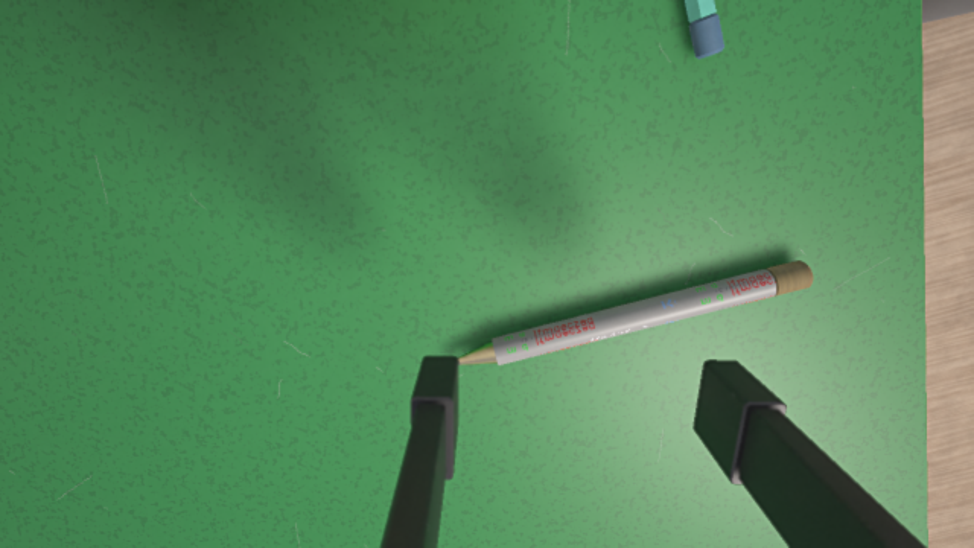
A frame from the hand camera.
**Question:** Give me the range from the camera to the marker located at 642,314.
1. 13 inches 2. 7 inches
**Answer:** 2

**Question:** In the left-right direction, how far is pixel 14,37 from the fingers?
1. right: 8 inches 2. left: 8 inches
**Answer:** 2

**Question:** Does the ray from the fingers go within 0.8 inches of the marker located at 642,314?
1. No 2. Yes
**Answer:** 1

